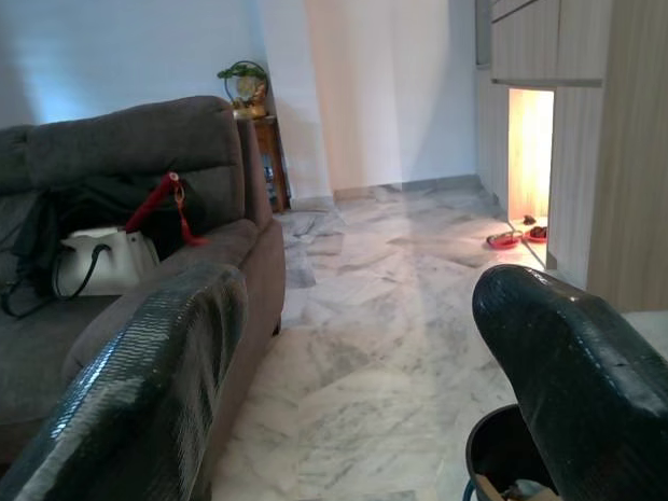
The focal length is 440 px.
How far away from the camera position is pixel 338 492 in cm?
99.5

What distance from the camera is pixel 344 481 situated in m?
1.02

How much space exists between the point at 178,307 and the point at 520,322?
0.203 ft

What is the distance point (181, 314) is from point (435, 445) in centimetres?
113.9

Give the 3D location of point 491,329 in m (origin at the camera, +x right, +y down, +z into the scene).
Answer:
(0.034, 0.017, 0.095)

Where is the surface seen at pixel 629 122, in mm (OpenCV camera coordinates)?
(842, -365, 1245)

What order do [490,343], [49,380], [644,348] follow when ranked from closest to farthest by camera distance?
[644,348], [490,343], [49,380]

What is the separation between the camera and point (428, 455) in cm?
105.3

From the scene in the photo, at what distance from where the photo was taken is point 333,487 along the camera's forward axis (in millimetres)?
1011

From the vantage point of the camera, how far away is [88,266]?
109.5cm

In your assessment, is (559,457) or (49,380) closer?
(559,457)

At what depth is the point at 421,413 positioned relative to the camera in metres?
1.18

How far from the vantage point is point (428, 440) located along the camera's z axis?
1.09 metres

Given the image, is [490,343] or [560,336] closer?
[560,336]

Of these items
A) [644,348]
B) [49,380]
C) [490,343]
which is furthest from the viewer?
[49,380]

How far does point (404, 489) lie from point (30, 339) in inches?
34.79

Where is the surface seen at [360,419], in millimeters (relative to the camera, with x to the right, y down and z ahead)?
(71, 457, 1186)

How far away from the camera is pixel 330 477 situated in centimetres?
103.3

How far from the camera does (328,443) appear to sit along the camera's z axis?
1.13m

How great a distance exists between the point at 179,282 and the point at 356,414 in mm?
1214

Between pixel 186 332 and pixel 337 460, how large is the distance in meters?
1.12
